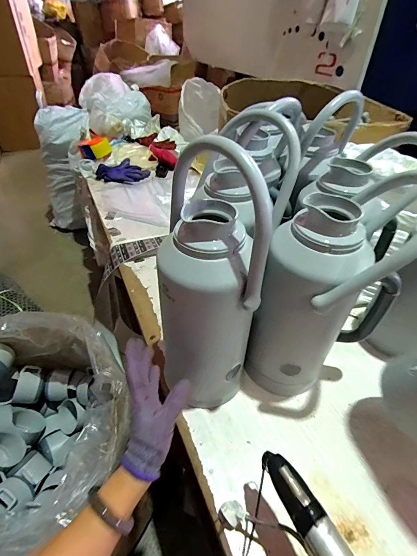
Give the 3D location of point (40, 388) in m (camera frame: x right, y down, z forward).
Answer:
(-0.551, 0.362, 1.000)

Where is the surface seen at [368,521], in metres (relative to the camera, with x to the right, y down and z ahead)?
(0.253, 0.383, 0.481)

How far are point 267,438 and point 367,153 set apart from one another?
59.2 centimetres

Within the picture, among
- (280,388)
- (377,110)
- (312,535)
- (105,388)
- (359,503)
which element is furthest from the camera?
(377,110)

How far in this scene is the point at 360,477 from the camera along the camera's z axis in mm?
518

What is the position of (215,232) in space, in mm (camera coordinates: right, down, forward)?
(10, -59, 400)

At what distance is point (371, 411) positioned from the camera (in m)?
0.558

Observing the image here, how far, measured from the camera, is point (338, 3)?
1595mm

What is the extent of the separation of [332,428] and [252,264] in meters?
0.401

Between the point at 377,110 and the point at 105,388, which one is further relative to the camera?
the point at 377,110

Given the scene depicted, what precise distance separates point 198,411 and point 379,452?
32.5 cm

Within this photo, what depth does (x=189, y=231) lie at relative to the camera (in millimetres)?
404

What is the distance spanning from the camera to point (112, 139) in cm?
149.5

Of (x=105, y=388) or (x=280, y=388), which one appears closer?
(x=280, y=388)

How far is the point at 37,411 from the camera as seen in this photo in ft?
3.323

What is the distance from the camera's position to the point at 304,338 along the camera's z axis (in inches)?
22.07

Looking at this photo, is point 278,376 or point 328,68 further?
point 328,68

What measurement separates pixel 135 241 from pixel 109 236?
0.370 ft

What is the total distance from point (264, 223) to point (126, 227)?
0.826 meters

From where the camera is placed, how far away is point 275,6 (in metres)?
1.909

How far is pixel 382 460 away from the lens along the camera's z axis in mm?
526

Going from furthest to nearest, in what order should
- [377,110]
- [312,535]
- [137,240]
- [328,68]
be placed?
[328,68], [377,110], [137,240], [312,535]

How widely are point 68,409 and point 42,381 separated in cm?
13.1
